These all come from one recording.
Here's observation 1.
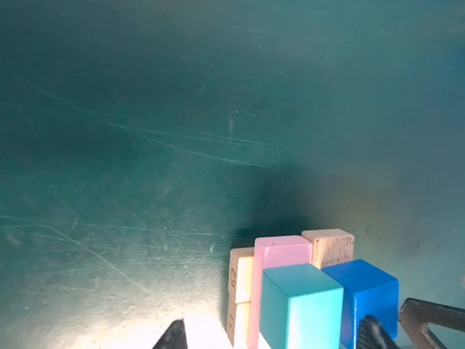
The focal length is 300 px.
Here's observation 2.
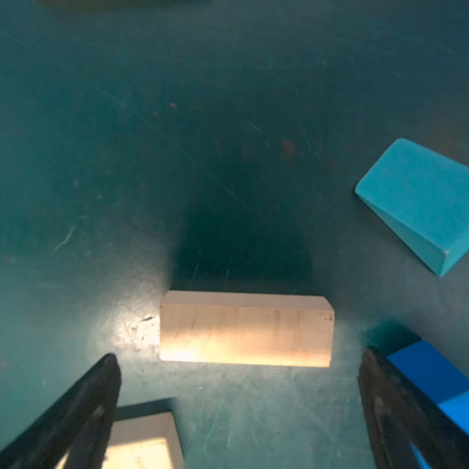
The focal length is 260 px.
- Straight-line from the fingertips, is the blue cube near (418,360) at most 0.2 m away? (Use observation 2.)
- Yes.
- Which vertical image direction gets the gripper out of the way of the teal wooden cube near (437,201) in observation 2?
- Down.
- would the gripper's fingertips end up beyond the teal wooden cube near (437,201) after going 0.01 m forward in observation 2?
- No.
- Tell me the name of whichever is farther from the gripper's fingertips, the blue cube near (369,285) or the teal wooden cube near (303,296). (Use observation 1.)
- The blue cube.
